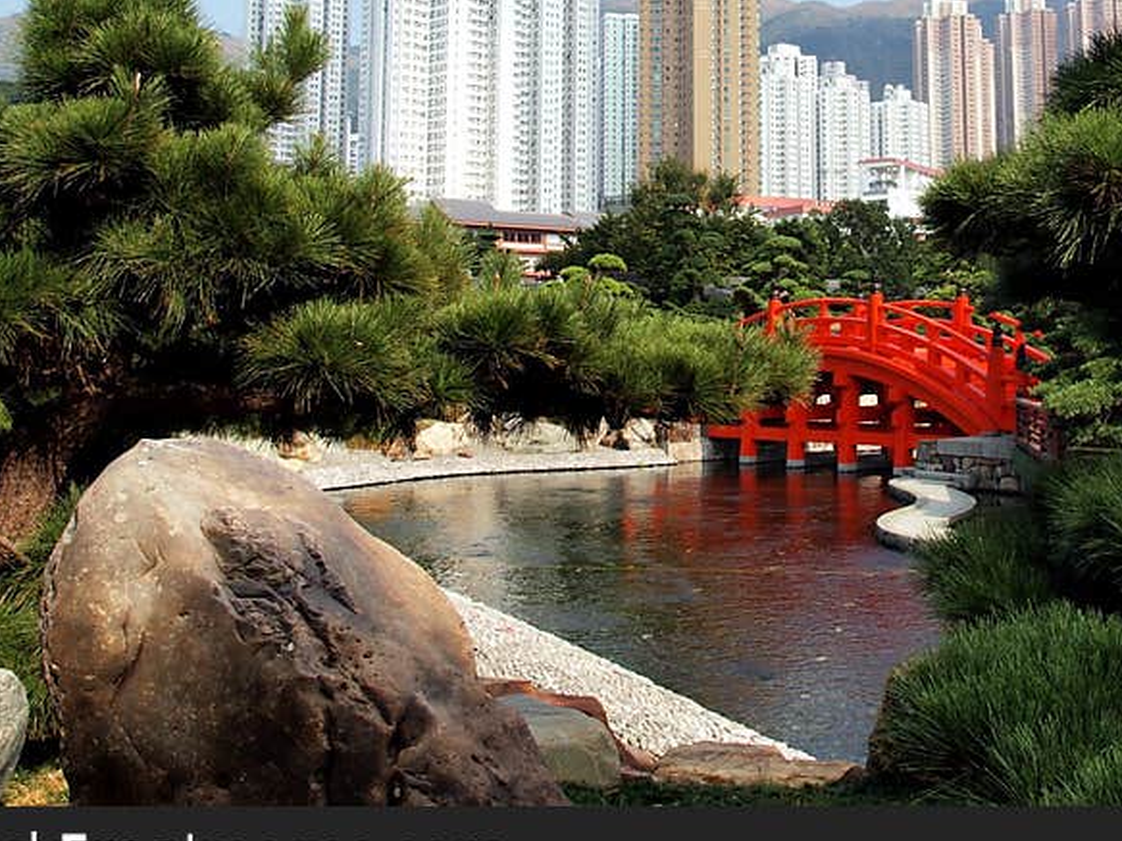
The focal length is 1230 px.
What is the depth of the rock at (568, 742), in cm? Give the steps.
Edge pixels: (503, 697), (618, 784)
True span ≈ 42.8 cm
Apparent span = √((618 - 503)² + (784 - 697)²) = 144 px
Depth = focal length × true span / apparent span = 1230 × 42.8 / 144 = 365.6 cm
